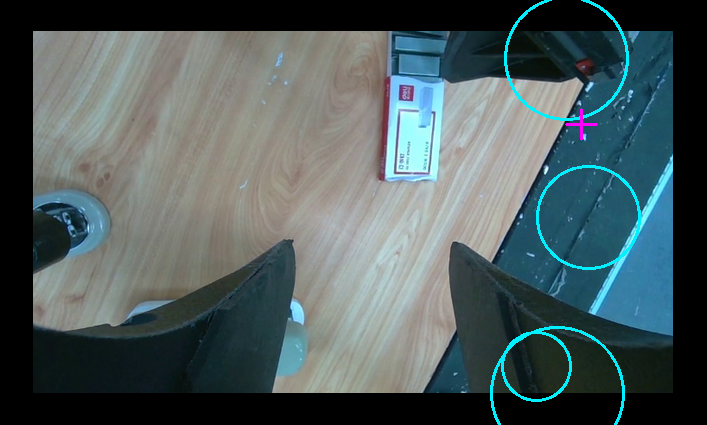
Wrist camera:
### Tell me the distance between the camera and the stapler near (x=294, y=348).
~216 millimeters

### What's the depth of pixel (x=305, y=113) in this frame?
~238 millimeters

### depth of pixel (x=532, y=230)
~299 millimeters

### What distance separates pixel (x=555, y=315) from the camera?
~77 millimeters

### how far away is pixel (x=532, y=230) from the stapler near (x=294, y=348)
~208 millimeters

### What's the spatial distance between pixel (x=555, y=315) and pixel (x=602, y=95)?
~289 millimeters

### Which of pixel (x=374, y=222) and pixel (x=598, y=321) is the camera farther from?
pixel (x=374, y=222)

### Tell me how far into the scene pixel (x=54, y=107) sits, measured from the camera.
~206 millimeters

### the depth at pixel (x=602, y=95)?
~288 millimeters

